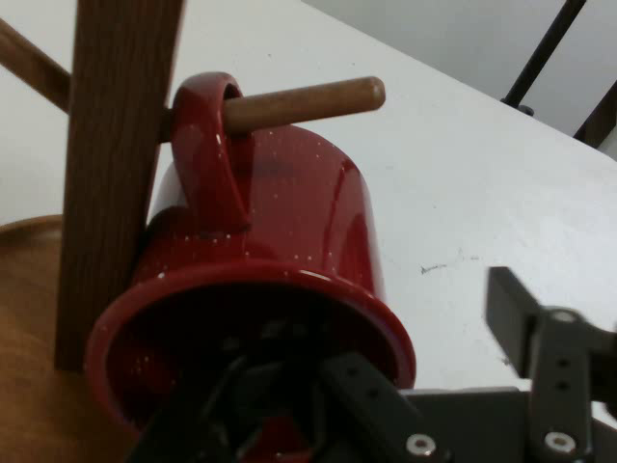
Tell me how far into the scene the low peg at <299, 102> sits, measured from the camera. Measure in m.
roughly 0.159 m
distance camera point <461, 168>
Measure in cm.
roughly 46.5 cm
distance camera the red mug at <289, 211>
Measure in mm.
roughly 178 mm
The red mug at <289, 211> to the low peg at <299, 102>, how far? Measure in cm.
roughly 3.5 cm
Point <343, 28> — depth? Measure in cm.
roughly 57.2 cm
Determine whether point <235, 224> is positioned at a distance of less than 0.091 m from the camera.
nope
